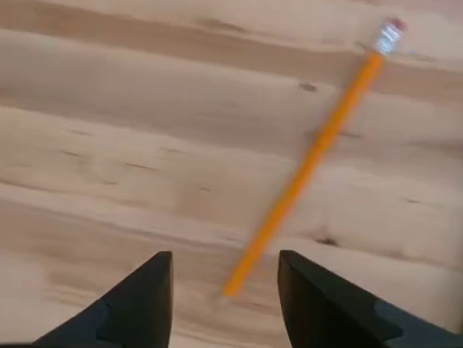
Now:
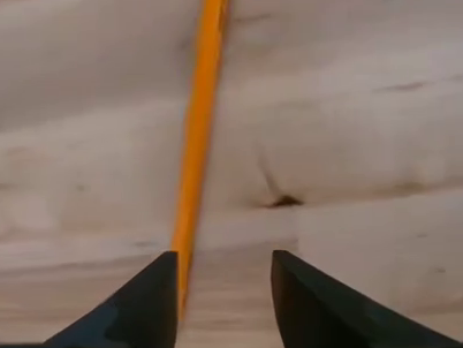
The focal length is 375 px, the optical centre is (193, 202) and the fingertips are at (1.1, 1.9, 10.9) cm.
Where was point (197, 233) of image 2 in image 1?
[267, 243]
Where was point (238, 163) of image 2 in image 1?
[310, 210]
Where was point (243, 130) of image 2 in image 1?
[321, 193]
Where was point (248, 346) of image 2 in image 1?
[266, 326]
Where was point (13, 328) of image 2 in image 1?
[102, 270]
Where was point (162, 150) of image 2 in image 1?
[268, 185]
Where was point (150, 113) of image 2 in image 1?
[268, 160]
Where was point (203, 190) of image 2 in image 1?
[283, 218]
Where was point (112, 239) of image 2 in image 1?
[211, 229]
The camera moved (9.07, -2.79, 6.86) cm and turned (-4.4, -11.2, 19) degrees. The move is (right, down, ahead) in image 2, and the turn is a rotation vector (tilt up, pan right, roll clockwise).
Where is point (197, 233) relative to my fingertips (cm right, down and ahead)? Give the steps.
In image 1: (267, 243)
Lens distortion: small
Without the rotation = (267, 243) rotated by (4.4, 11.2, -19) degrees = (351, 176)
Shift in x = 351 - 197 = 154 px
Pixels from centre = 351 - 193 = 158 px
Depth = (focal length * move right - pixels from centre * move ahead) / shift = (375 * 9.07 - 158 * 6.86) / 154 = (3401.25 - 1083.88) / 154 = 2317.37 / 154 = 15.0 cm
Right of the camera = (x - centre x) * depth / focal length = (197 - 193) * 15.0 / 375 = 0.2 cm
Down from the camera = (y - centre y) * depth / focal length = (233 - 202) * 15.0 / 375 = 1.2 cm
Offset = (right, down, depth) - fingertips = (0.2, 1.2, 15.0) - (1.1, 1.9, 10.9) = (-0.9, -0.7, 4.1) cm
Would the fingertips close on that exact spot? no
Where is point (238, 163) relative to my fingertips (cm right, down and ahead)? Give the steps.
In image 1: (310, 210)
Lens distortion: small
Without the rotation = (310, 210) rotated by (4.4, 11.2, -19) degrees = (387, 126)
Shift in x = 387 - 238 = 149 px
Pixels from centre = 387 - 193 = 194 px
Depth = (focal length * move right - pixels from centre * move ahead) / shift = (375 * 9.07 - 194 * 6.86) / 149 = (3401.25 - 1330.84) / 149 = 2070.41 / 149 = 13.9 cm
Right of the camera = (x - centre x) * depth / focal length = (238 - 193) * 13.9 / 375 = 1.7 cm
Down from the camera = (y - centre y) * depth / focal length = (163 - 202) * 13.9 / 375 = -1.4 cm
Offset = (right, down, depth) - fingertips = (1.7, -1.4, 13.9) - (1.1, 1.9, 10.9) = (0.6, -3.3, 3.0) cm
Would the fingertips close on that exact spot? no
